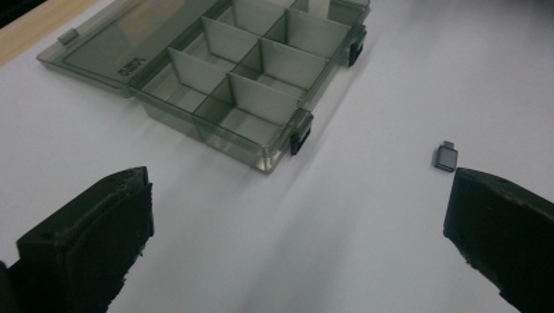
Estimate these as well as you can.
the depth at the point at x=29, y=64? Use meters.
0.303 meters.
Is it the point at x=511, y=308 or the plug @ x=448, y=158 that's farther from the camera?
Probably the plug @ x=448, y=158.
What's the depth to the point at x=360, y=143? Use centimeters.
The depth is 25.5 centimeters.
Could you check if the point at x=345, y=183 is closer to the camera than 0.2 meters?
no
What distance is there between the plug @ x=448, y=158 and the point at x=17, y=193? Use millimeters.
Looks like 341 millimeters.
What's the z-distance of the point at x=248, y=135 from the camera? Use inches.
Approximately 10.0 inches.
